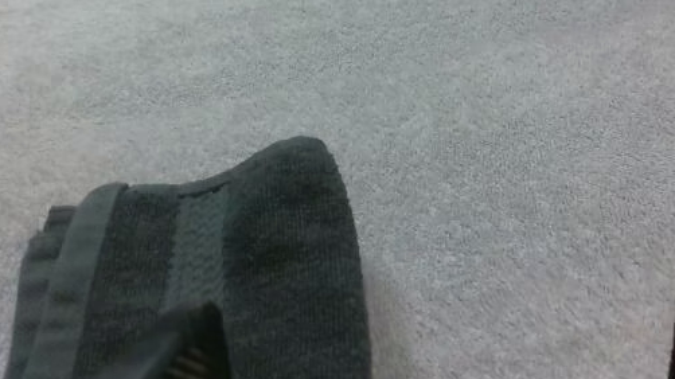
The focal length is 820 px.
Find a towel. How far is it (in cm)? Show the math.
Pixel: (256, 239)
Opposite edges: (18, 294), (362, 294)
Size in the image = 362 - 18 = 344 px
Physical size ≈ 14.9 cm
Distance = focal length × physical size / size in the image = 820 × 14.9 / 344 = 35.5 cm
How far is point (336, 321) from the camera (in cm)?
31.0
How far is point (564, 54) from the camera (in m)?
0.49
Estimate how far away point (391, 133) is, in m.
0.46
